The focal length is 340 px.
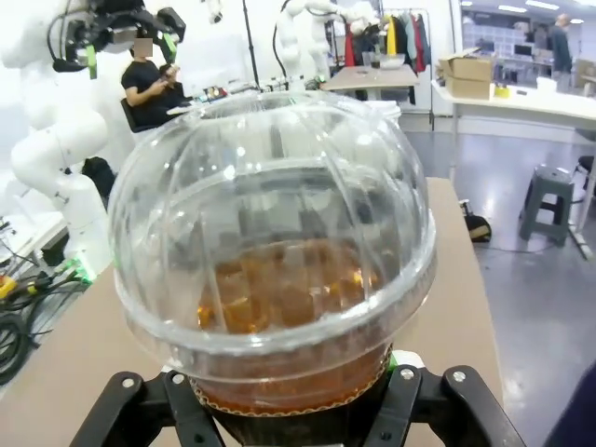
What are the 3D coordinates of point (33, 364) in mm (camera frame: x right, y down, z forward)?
(-379, 188, 346)

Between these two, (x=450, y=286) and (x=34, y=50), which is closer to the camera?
(x=450, y=286)

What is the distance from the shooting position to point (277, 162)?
0.077 m

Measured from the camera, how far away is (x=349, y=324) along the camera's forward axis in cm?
7.6

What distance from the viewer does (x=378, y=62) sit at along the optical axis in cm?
232.4

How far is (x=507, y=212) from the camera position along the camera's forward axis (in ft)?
6.595

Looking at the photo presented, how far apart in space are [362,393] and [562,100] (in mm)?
2039

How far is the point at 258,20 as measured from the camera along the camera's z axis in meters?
2.098

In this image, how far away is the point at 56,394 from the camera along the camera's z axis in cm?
30.7

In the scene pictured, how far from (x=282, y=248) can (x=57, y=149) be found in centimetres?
74.2

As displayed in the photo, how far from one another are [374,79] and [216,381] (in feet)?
7.311

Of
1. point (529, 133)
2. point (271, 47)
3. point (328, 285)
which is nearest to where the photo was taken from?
point (328, 285)

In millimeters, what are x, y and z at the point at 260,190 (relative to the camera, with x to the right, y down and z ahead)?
(-9, -10, 76)

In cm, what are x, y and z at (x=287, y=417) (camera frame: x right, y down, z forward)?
(-0.3, 5.1, 8.3)

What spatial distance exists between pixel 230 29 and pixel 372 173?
8.502 ft

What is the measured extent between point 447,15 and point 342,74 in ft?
8.135

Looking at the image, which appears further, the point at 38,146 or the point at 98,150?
the point at 98,150

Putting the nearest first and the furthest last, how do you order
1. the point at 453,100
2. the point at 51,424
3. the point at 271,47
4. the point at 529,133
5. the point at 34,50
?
the point at 51,424 → the point at 34,50 → the point at 453,100 → the point at 271,47 → the point at 529,133

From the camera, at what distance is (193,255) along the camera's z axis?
3.01 inches

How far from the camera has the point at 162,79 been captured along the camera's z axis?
2.387 m

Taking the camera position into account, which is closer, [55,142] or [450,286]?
[450,286]

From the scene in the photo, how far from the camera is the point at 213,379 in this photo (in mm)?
76

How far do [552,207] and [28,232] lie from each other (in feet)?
8.879
